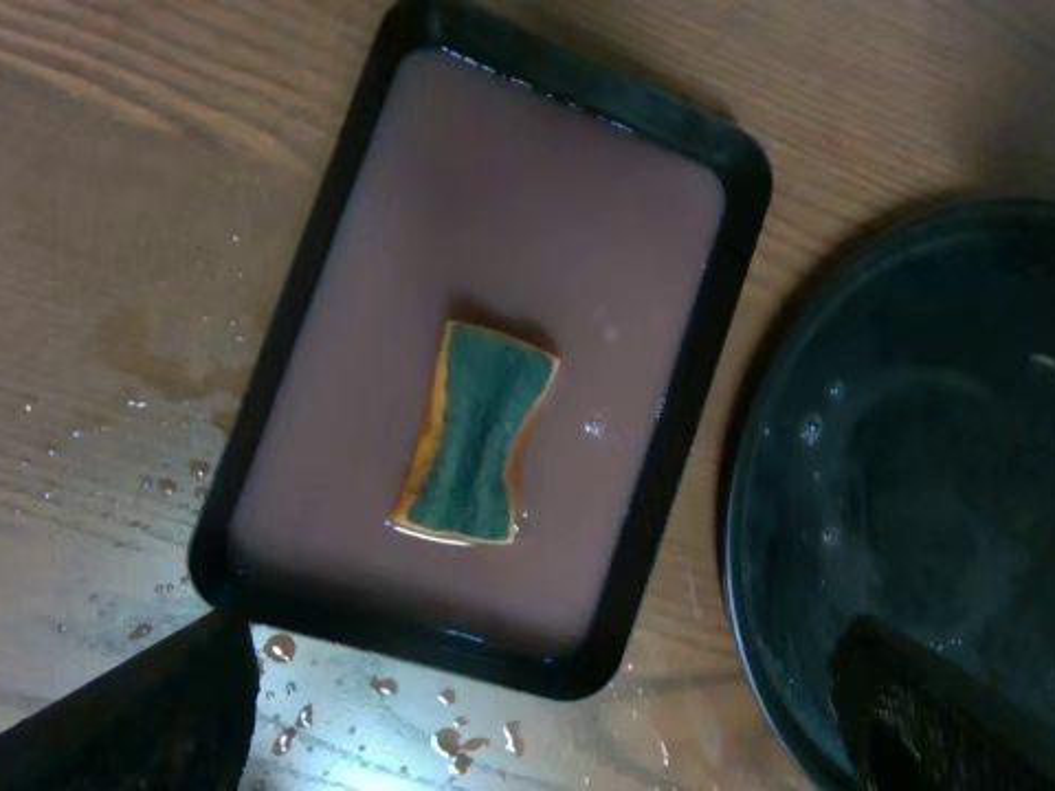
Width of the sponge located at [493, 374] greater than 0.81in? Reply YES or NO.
YES.
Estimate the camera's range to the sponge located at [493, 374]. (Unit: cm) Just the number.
32
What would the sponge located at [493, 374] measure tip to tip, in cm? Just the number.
10
